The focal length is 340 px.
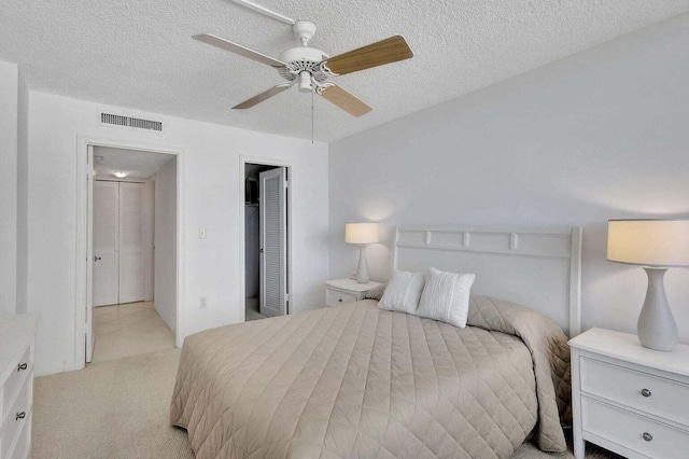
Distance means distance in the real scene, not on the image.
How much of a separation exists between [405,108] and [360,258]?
65.2 inches

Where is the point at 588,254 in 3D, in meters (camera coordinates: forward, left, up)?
(2.23, -1.61, -0.17)

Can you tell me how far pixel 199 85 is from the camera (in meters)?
2.74

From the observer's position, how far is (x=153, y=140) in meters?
3.41

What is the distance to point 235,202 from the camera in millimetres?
3938

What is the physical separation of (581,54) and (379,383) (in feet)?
8.03

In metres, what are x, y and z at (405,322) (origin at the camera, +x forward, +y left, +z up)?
(2.44, -0.44, -0.67)

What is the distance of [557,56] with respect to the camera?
91.0 inches

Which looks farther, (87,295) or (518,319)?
(87,295)

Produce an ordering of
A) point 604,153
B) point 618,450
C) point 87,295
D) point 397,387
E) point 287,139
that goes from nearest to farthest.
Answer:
point 397,387 < point 618,450 < point 604,153 < point 87,295 < point 287,139

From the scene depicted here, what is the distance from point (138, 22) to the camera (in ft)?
6.26

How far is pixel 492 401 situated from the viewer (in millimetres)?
1647

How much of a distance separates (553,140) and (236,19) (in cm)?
221

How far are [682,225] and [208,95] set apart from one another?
10.9 feet

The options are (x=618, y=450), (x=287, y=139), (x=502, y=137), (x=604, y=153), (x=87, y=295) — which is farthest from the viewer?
(x=287, y=139)

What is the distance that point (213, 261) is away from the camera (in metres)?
3.80

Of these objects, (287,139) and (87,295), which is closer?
(87,295)

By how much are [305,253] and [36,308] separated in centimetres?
269

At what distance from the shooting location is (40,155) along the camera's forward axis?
2896 millimetres

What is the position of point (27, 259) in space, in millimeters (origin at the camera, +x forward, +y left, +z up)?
(2836, 2665, -249)

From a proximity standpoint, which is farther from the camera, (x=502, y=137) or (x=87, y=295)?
(x=87, y=295)

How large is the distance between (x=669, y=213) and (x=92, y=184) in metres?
4.48

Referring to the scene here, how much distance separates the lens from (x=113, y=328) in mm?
4375
